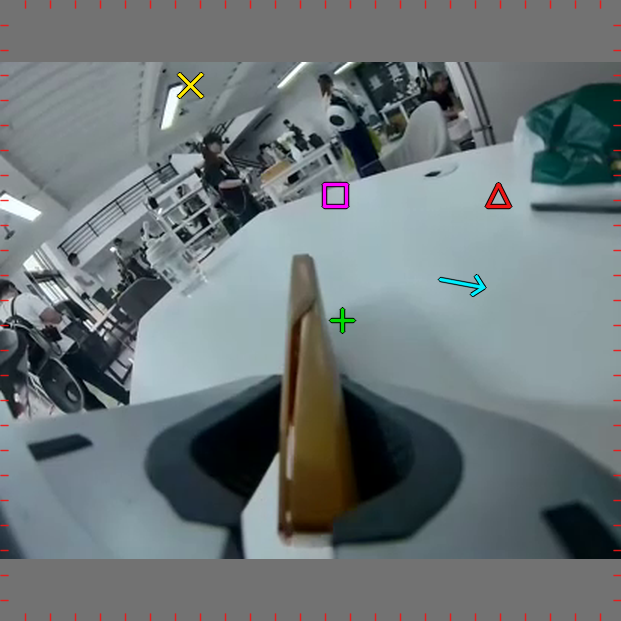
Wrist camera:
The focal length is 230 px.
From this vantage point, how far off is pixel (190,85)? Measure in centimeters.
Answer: 224.6 centimetres
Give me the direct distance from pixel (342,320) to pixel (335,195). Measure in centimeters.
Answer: 38.9 centimetres
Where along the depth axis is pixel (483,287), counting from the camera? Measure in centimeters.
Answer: 13.4 centimetres
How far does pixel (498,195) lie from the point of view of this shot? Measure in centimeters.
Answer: 17.4 centimetres
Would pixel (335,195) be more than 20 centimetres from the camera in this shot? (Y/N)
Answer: Y
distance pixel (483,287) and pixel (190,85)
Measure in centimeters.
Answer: 449.7 centimetres
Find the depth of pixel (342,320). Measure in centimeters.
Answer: 19.4 centimetres
